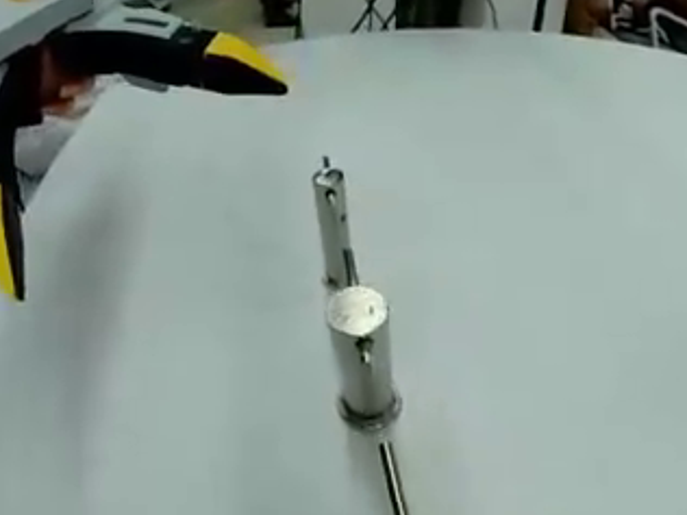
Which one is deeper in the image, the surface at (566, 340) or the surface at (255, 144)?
The surface at (255, 144)
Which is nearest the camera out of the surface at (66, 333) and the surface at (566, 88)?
The surface at (66, 333)
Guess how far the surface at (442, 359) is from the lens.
197 millimeters
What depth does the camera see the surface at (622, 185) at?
282 millimeters
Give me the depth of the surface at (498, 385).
184 millimeters
